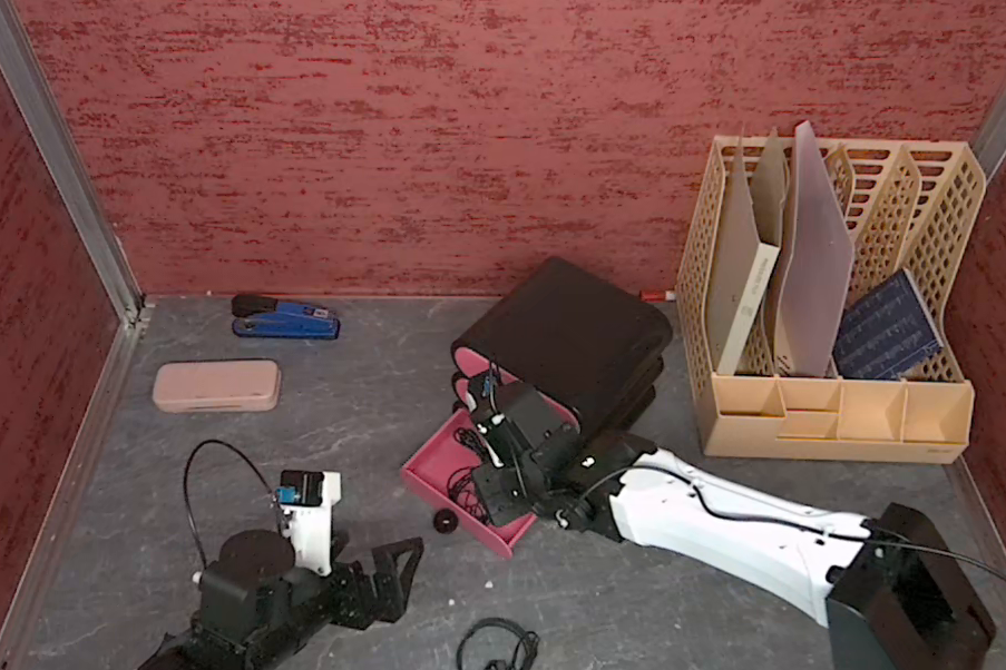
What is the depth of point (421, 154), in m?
1.07
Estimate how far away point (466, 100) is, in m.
1.00
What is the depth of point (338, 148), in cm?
106.3
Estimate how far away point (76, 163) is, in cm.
106.1
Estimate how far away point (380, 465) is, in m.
1.04
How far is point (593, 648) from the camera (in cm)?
89.9
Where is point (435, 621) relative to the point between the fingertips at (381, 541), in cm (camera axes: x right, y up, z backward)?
4.8, -11.2, -10.4
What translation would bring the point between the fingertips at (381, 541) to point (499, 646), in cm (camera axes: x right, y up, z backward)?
12.1, -13.6, -9.1
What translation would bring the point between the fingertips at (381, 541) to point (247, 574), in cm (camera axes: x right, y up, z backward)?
-7.4, 1.8, 21.0
